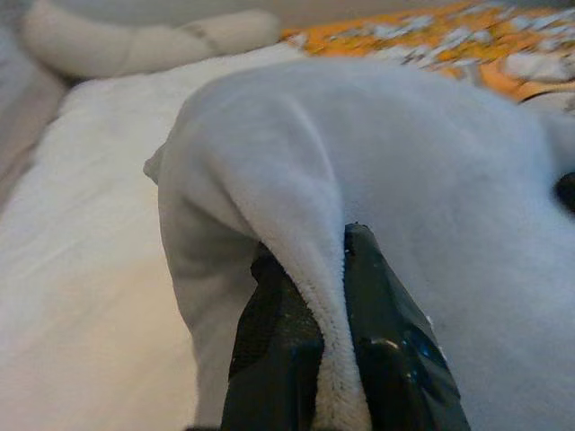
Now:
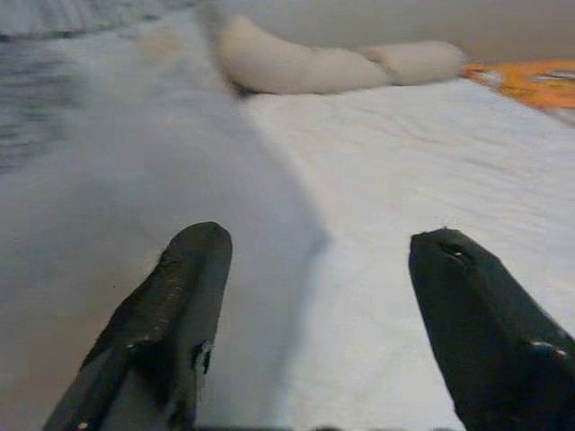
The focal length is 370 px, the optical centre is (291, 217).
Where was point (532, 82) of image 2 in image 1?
[331, 40]
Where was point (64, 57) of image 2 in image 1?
out of view
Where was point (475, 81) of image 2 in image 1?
[289, 43]
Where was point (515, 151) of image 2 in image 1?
hidden
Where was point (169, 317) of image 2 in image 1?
on the gripper
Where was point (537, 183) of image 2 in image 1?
hidden
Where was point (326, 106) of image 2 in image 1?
[150, 84]
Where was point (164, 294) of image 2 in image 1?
on the gripper
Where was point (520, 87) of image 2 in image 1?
[320, 45]
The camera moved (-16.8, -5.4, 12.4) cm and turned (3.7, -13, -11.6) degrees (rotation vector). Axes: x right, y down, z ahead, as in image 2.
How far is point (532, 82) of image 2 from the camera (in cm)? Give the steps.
Match in image 1: (331, 40)
Lens distortion: small
Corrected for the turn = (331, 40) rotated by (-3.7, 13, 11.6) degrees = (451, 79)
Shift in x = 451 - 532 = -81 px
Pixels from centre = 451 - 291 = 160 px
Depth = (focal length * move right - pixels from centre * move ahead) / shift = (370 * (-16.8) - 160 * 12.4) / (-81) = (-6216 - 1984) / (-81) = -8200 / (-81) = 101.2 cm
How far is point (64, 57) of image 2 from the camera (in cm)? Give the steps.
Match in image 1: out of view, so can't triangulate
Estimated depth: about 37.0 cm
